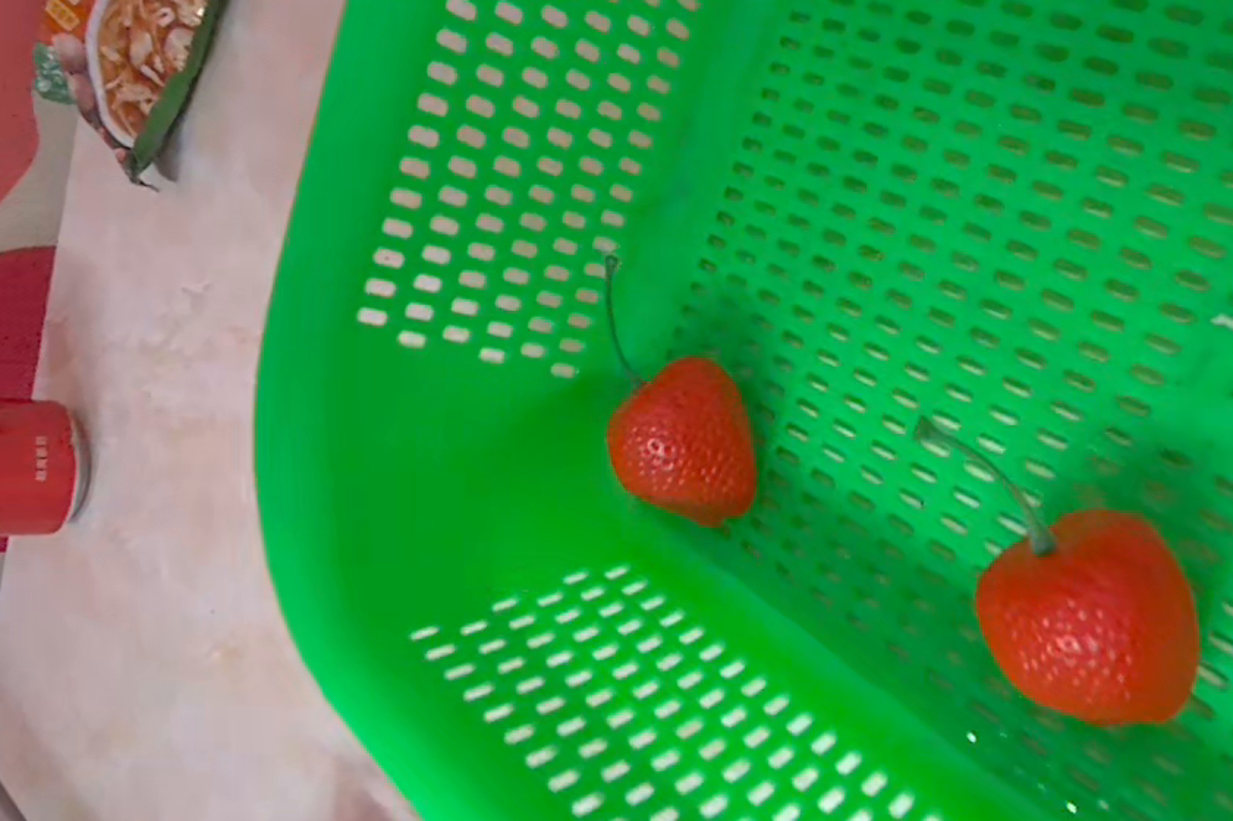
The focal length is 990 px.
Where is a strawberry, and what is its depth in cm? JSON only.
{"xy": [685, 456], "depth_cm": 25.2}
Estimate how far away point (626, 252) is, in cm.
28.2
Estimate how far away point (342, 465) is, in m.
0.24
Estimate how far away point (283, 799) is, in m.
0.40
